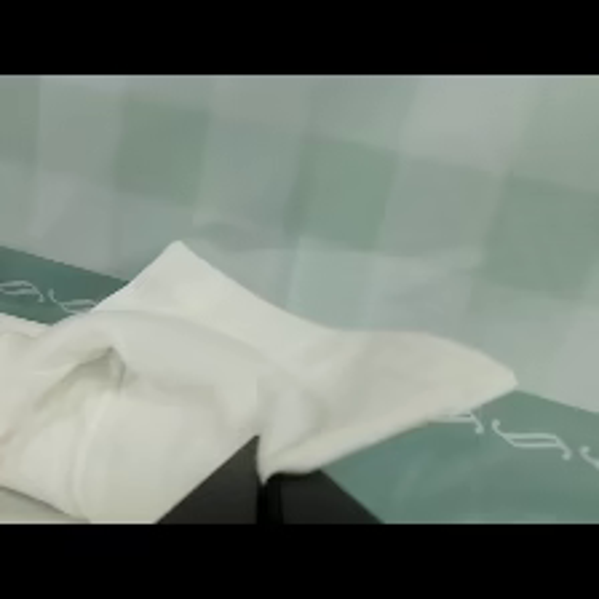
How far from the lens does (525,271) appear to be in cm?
23.5

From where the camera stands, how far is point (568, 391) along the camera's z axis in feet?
0.796

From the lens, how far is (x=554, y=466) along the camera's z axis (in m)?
0.252

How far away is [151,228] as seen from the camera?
0.273 metres

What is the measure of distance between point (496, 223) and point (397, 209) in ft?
0.122

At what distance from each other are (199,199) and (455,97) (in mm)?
109

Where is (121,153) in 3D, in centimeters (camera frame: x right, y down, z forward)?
(-6.0, -7.9, 26.8)

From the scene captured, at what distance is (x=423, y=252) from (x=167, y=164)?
0.114m

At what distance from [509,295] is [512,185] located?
4.2cm

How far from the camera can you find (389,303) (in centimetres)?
25.3

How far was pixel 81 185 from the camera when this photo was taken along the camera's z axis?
0.907 feet

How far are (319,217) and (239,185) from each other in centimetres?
3.7

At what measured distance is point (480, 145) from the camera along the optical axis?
0.227 metres

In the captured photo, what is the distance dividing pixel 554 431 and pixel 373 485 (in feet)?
0.260

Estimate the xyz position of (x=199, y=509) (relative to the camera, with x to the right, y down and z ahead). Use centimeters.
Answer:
(-1.4, 3.9, 13.7)

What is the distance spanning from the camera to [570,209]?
0.224 m

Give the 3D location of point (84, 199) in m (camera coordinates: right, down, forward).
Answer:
(-0.079, -0.061, 0.277)

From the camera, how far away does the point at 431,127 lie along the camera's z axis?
0.229 m
